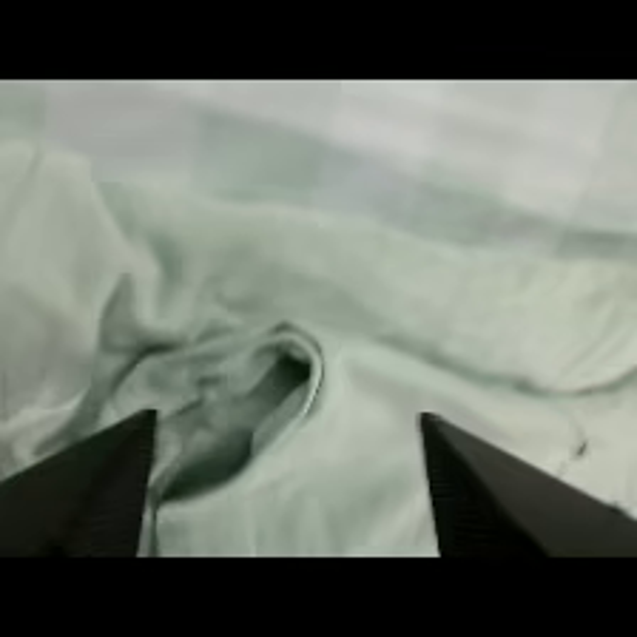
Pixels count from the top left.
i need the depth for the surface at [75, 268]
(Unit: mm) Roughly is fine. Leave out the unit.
182
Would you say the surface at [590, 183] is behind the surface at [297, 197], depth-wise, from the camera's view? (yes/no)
yes
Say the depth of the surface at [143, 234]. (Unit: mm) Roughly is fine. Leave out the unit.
190
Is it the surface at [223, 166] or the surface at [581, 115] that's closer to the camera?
surface at [223, 166]
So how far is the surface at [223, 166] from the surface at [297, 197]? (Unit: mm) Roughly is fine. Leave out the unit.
26
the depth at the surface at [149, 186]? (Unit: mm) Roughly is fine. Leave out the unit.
185
